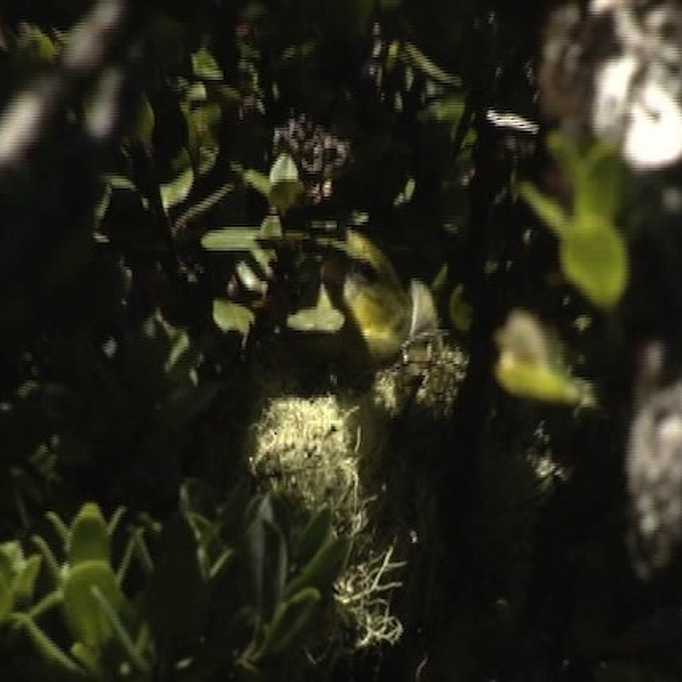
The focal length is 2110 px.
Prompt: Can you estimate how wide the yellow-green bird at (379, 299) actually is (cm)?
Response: ~5.6 cm

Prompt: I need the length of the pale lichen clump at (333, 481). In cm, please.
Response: ~19.6 cm

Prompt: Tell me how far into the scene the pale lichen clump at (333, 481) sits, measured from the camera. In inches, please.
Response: ~62.0 in

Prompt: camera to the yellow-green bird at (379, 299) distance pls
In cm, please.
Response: ~158.4 cm

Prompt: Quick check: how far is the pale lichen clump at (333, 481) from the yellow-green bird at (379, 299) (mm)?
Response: ~140 mm

